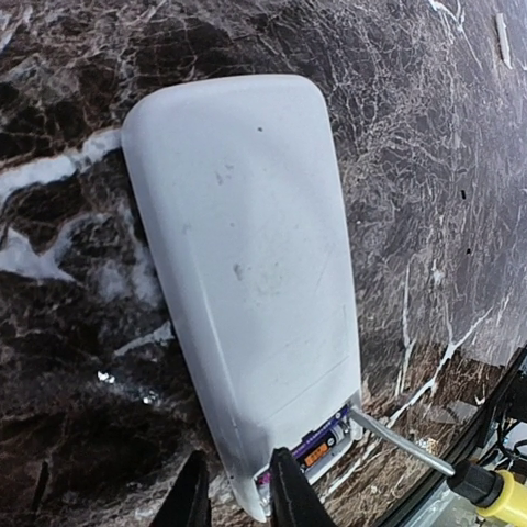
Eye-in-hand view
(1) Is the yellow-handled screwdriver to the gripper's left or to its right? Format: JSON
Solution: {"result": "right"}
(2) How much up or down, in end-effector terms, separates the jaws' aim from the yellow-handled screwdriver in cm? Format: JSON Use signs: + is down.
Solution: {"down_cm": 2.5}
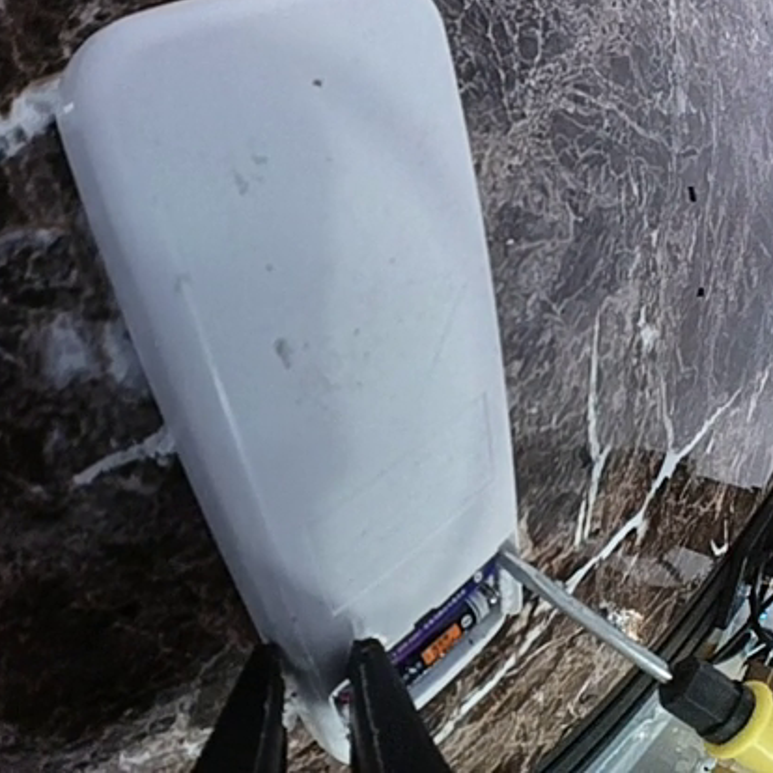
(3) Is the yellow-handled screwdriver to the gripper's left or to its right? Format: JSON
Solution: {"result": "right"}
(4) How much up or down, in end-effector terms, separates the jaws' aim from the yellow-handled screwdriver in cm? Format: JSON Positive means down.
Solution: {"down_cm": 2.3}
